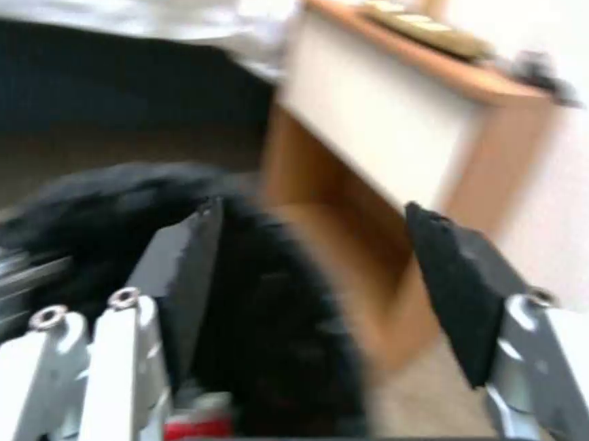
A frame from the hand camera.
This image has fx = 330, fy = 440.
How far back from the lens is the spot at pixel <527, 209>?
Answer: 0.679 metres
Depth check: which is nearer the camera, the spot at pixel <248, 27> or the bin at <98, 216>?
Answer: The bin at <98, 216>
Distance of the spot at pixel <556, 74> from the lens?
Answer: 0.623 metres
